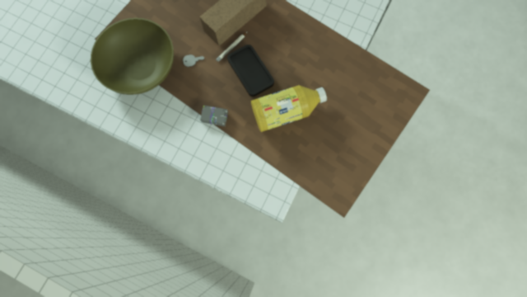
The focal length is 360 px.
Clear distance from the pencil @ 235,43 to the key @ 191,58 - 2.7cm
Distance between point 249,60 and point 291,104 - 16.8cm
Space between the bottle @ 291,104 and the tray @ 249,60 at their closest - 2.6cm
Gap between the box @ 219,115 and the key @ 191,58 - 10.6cm
